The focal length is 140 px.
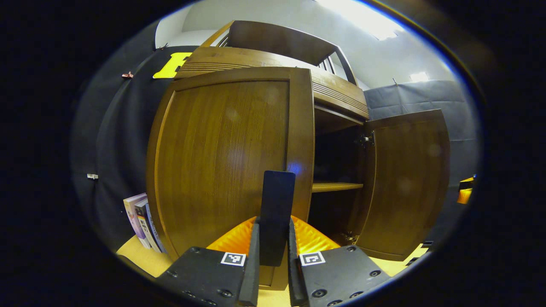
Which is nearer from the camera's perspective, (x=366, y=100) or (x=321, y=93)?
(x=321, y=93)

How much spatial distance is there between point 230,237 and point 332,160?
51.2 cm

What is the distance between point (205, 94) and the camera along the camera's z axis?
17.9cm

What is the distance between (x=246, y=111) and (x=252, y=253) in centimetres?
17.7

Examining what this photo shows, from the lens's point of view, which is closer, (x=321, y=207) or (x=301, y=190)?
(x=301, y=190)

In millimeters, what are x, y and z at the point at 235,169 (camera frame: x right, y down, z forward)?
(-45, 19, 165)

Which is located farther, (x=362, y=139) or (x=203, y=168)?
(x=362, y=139)

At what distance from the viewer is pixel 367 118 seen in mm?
353

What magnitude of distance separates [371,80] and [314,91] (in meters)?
2.567

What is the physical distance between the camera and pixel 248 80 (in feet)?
0.572

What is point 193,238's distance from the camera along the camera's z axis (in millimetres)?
161

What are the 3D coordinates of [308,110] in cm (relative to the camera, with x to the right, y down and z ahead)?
(4.7, -6.6, 16.1)

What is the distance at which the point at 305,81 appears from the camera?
0.538 feet

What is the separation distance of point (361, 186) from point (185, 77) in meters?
0.577

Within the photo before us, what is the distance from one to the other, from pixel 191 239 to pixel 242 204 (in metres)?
0.137

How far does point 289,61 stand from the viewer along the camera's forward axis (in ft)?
0.937

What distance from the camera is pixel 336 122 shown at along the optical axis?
0.396m

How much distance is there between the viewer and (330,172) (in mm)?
524

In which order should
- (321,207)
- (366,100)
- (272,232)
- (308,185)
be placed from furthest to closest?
(366,100) > (321,207) > (308,185) > (272,232)

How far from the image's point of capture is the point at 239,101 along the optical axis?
17.3cm

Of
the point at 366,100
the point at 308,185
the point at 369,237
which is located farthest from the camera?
the point at 366,100

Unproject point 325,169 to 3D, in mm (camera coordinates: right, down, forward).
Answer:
(234, 71, 557)

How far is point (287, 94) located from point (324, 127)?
0.358m
